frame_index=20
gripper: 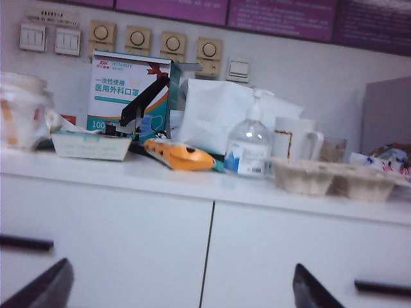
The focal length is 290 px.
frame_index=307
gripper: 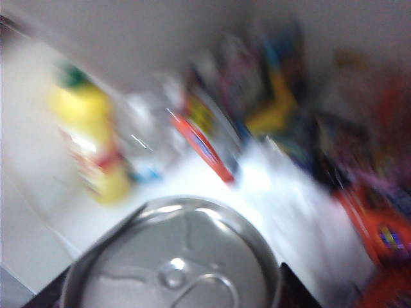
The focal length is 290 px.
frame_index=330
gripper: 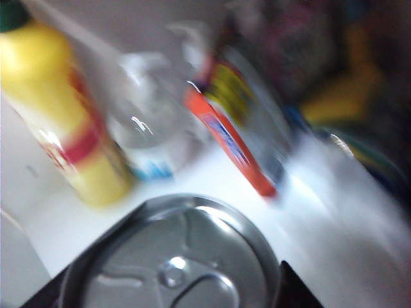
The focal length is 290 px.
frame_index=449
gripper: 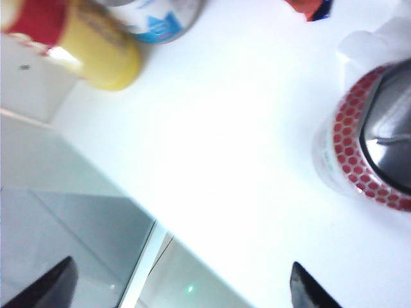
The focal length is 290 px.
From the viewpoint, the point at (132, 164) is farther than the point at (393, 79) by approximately 6.5 inches.
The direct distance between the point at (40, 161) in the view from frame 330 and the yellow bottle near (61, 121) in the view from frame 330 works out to 3.8 inches.
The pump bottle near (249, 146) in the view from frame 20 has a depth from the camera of 20.2 inches.
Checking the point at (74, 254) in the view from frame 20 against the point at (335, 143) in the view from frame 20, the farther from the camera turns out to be the point at (335, 143) in the view from frame 20.
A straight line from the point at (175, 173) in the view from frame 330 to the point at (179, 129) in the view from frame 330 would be 2.3 inches long.
